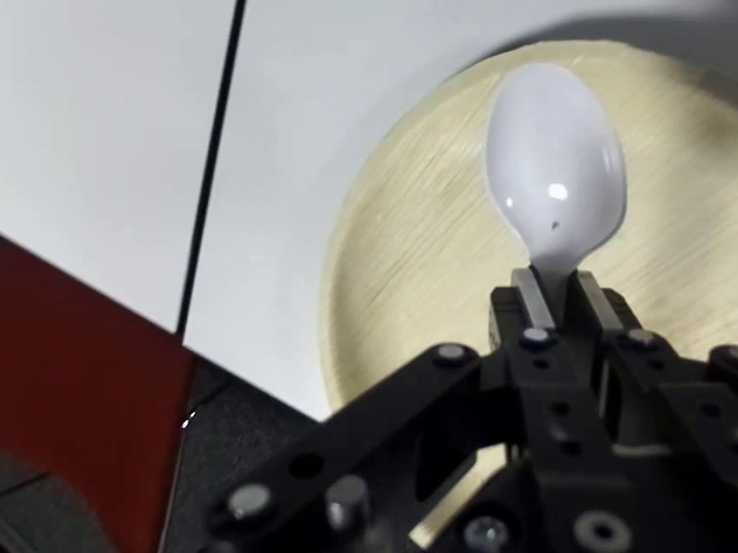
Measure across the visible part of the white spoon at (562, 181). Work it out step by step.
Physical size: about 3.7 cm
Endpoints: (502, 213), (621, 151)
Size in pixels = sqrt((621 - 502)^2 + (213 - 151)^2) = 134 px
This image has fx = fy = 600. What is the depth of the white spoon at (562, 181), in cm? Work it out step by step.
Distance = focal length * physical size / size in pixels = 600 * 3.7 / 134 = 16.6 cm
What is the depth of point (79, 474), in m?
0.943
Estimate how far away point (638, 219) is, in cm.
25.9
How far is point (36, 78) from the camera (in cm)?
41.3
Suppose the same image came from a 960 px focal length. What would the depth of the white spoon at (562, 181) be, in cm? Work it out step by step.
Distance = focal length * physical size / size in pixels = 960 * 3.7 / 134 = 26.5 cm
